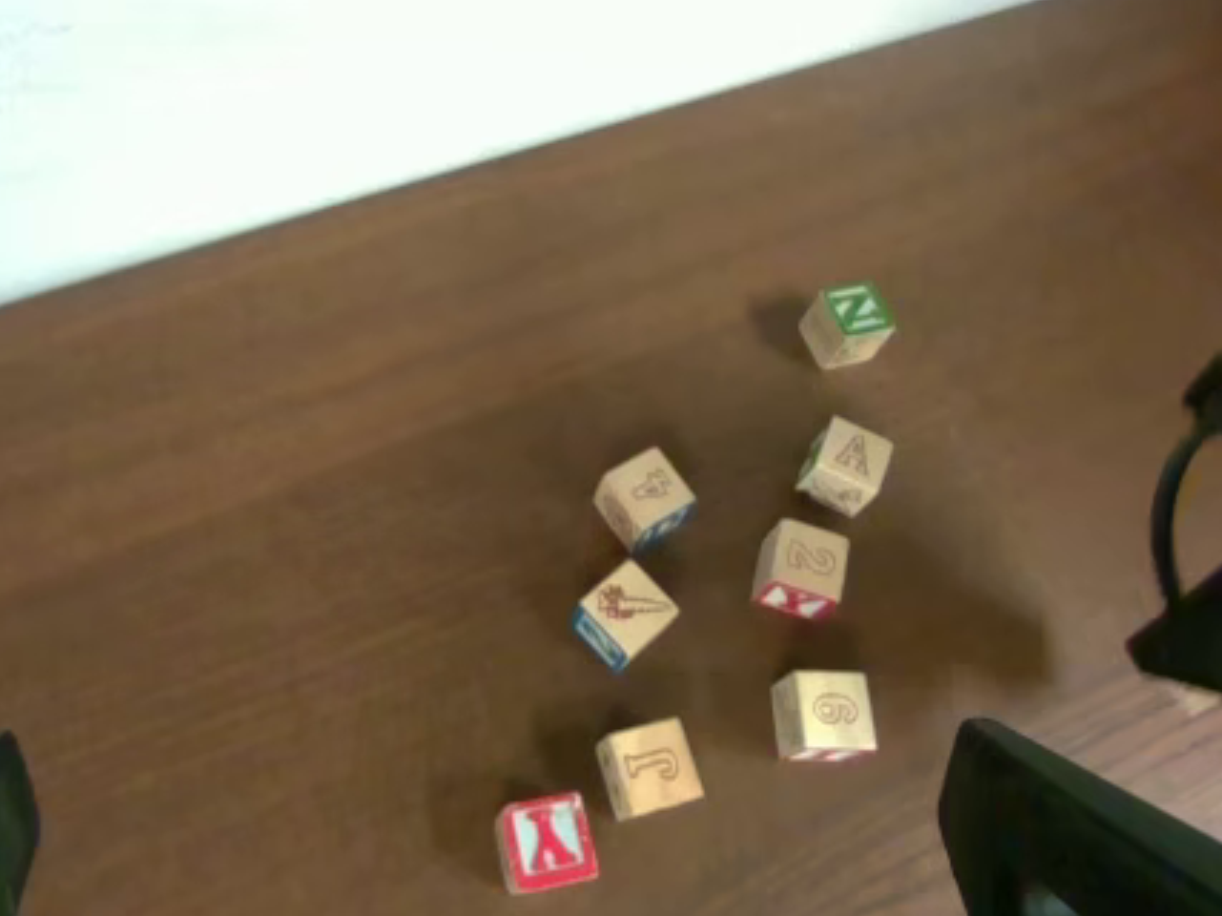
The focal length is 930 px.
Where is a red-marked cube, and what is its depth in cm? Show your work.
Location: (545, 843)
Endpoints: (502, 852), (589, 835)
Apparent span = sqrt((589 - 502)**2 + (852 - 835)**2) = 89 px
Real span ~ 3.3 cm
Distance from the camera = focal length * real span / apparent span = 930 * 3.3 / 89 = 34.5 cm
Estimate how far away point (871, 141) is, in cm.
56.6
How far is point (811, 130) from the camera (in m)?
0.566
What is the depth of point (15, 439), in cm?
43.1
